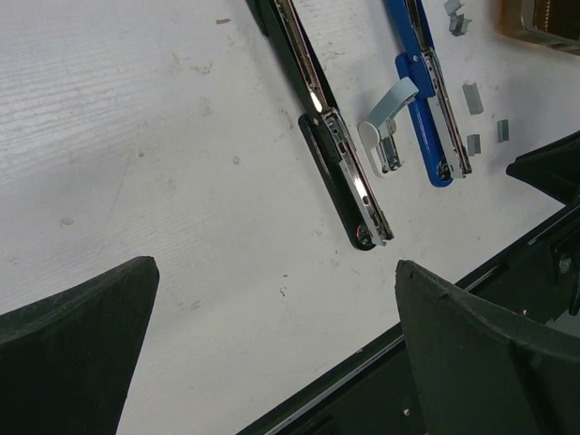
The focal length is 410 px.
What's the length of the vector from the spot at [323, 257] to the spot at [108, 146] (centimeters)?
around 21.7cm
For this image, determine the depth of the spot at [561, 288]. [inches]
around 24.4in
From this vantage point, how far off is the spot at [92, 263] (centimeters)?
around 30.0cm
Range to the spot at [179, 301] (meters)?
around 0.336m
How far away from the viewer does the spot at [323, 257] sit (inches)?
around 15.8in
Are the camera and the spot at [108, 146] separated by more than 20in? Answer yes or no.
no
